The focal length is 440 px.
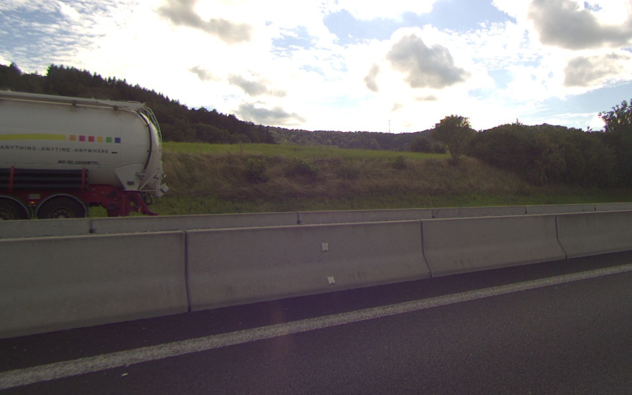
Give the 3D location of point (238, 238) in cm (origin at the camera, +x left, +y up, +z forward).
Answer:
(92, -47, 530)

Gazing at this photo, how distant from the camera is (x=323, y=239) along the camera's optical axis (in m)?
5.83

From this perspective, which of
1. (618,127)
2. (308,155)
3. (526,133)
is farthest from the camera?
(618,127)

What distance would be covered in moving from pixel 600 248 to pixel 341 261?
640 centimetres

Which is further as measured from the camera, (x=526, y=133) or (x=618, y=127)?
(x=618, y=127)

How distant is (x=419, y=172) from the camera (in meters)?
33.9

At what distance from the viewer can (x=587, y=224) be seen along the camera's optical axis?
9.01 metres

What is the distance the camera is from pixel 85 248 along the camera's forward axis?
4.48 metres

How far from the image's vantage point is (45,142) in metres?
11.7

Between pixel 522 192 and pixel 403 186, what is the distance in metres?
13.6

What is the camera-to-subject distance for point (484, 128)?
42.7m

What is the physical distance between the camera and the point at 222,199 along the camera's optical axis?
24221 mm

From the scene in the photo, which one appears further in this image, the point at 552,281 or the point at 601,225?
the point at 601,225

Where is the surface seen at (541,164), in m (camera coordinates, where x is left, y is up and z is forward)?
(-21.15, 2.95, 40.05)

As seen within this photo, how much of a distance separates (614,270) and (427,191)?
84.3 ft

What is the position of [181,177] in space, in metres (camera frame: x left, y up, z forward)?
(4.13, 0.60, 13.65)

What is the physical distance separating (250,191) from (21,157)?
14.6 m

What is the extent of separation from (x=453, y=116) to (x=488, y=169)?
229 inches

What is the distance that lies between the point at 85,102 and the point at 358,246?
1002cm

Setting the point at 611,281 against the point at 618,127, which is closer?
the point at 611,281

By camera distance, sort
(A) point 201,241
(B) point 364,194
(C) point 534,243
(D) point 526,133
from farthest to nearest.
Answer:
1. (D) point 526,133
2. (B) point 364,194
3. (C) point 534,243
4. (A) point 201,241

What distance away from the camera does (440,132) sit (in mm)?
39152

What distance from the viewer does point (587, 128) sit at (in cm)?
4951
